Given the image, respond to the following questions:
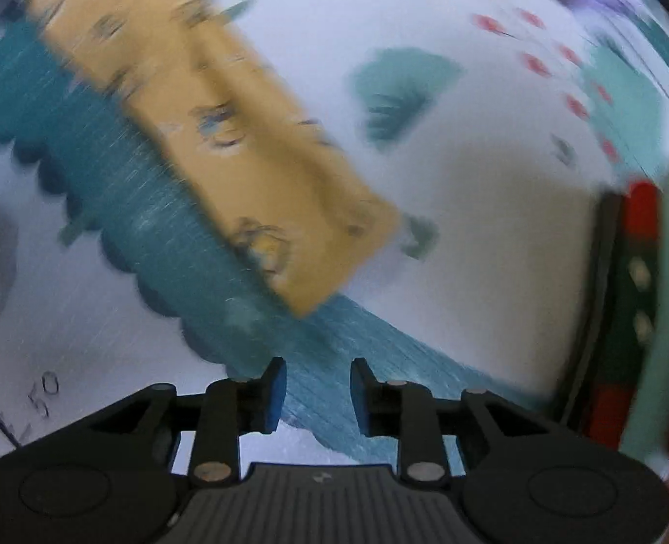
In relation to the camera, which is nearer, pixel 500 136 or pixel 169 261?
pixel 169 261

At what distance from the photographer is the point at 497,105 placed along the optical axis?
0.22 metres

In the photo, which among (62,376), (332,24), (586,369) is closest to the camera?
(62,376)

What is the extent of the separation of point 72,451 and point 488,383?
0.20 meters

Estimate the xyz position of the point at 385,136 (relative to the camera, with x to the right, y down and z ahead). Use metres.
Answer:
(0.030, -0.078, 0.198)

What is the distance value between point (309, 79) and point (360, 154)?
58mm

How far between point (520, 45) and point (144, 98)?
298mm

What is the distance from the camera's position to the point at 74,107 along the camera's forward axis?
0.16 metres

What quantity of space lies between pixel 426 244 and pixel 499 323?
65 millimetres

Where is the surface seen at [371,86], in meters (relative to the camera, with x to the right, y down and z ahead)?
(0.024, -0.114, 0.202)

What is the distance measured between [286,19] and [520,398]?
28.5 centimetres

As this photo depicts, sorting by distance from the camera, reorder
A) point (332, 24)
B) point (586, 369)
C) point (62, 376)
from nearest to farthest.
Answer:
point (62, 376) < point (586, 369) < point (332, 24)

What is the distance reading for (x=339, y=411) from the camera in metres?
0.17

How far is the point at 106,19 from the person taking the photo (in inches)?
6.69

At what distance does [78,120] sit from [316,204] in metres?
0.15

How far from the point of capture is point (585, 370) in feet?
0.58

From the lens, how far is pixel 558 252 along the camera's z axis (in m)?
0.21

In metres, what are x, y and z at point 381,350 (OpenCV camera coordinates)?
(0.024, 0.039, 0.181)

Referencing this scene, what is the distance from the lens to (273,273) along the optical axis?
17.5 centimetres

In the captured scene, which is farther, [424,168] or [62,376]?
[424,168]

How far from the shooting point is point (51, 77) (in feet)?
0.53

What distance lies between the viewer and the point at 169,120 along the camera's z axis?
0.17 m
